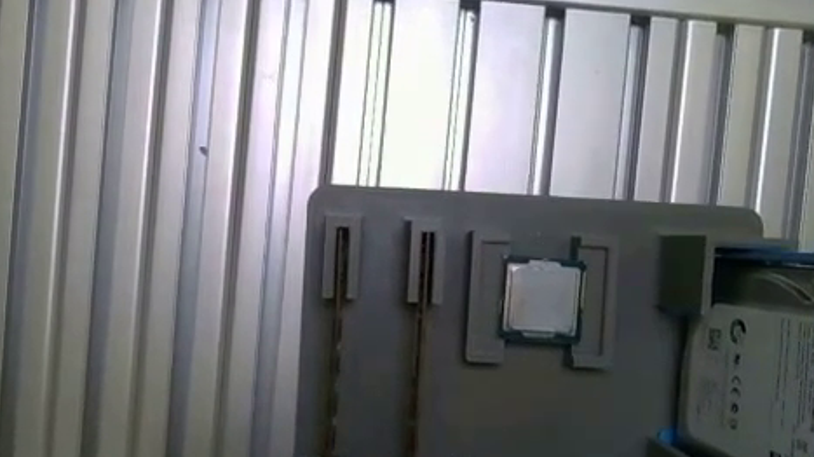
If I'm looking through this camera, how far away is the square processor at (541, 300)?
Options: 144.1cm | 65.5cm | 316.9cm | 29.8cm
29.8cm
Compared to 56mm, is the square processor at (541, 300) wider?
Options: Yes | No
No
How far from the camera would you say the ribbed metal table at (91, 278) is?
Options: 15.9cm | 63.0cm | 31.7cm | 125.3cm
31.7cm
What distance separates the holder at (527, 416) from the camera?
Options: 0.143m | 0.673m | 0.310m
0.310m
